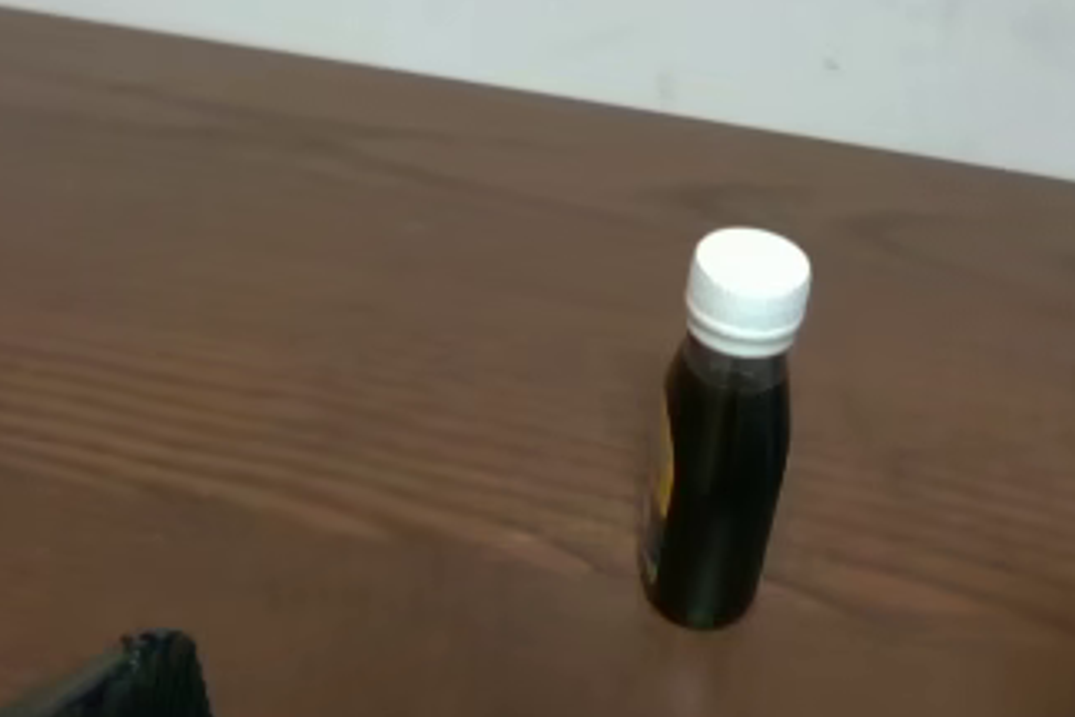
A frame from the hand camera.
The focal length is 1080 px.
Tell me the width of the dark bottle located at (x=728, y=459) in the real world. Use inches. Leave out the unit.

1.3

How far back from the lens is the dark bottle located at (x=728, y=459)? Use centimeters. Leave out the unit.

27.7

